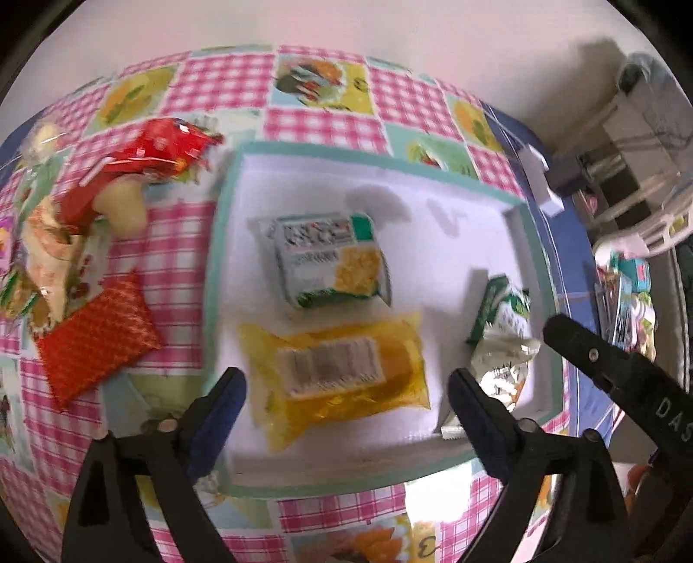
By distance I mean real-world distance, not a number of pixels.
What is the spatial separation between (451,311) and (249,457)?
0.189 metres

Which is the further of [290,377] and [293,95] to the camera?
[293,95]

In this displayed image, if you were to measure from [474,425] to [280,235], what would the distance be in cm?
14.3

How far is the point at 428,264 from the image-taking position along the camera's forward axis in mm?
213

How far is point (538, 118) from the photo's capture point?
37.3 centimetres

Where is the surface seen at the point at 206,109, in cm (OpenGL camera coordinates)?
(-14.4, 19.5, -19.7)

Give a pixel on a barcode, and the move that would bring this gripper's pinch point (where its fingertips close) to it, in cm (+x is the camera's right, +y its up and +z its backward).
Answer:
(342, 377), offset (-0.1, -0.5, 0.3)

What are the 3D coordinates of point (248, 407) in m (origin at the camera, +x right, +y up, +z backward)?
(-0.062, -0.070, -0.152)

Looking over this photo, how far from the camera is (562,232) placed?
315 millimetres

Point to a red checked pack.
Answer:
(95, 347)

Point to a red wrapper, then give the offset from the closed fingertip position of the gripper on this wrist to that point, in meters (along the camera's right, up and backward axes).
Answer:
[165, 143], offset (-0.125, 0.142, 0.001)

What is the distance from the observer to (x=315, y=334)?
13.6 cm

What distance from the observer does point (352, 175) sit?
8.26 inches

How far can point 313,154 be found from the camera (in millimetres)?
187

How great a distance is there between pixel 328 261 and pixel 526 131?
573mm

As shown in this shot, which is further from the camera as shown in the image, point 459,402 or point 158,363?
point 158,363

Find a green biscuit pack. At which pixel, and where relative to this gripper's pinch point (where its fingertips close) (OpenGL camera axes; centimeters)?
[498,316], offset (12.4, 1.9, -5.8)

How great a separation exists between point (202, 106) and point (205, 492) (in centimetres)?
34.4

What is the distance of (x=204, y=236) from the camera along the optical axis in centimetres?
17.2

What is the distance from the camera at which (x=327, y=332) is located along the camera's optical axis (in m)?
0.140

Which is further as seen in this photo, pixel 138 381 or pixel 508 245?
pixel 508 245
